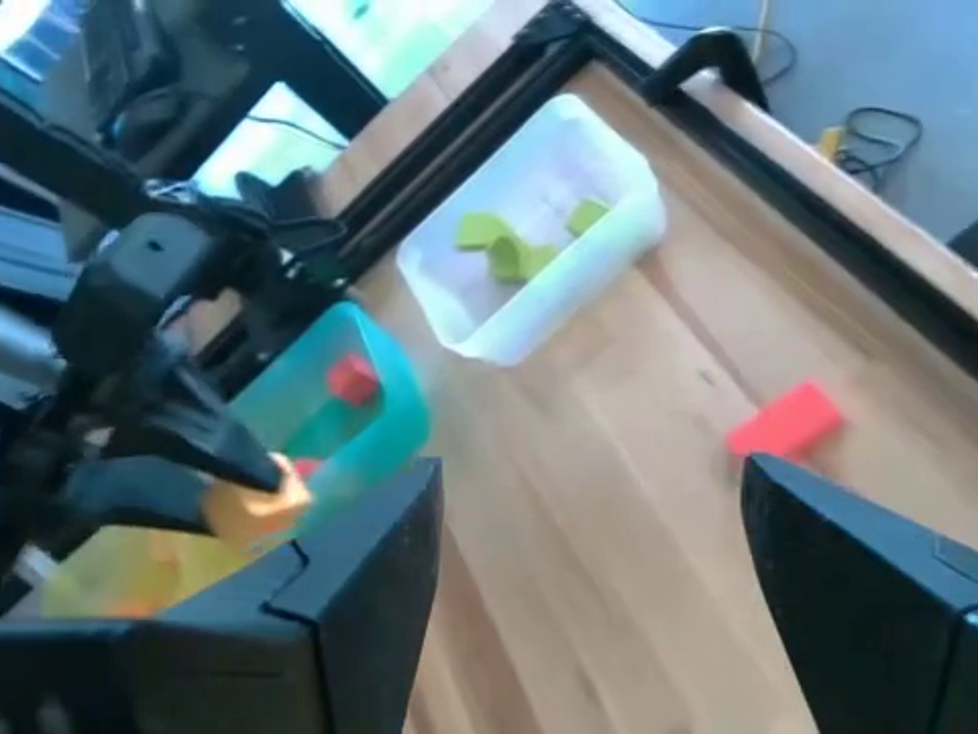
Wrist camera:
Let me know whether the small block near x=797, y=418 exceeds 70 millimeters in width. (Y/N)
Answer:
N
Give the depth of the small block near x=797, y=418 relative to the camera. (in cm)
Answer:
It's 37.9 centimeters away.
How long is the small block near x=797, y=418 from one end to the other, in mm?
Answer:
Approximately 58 millimeters.
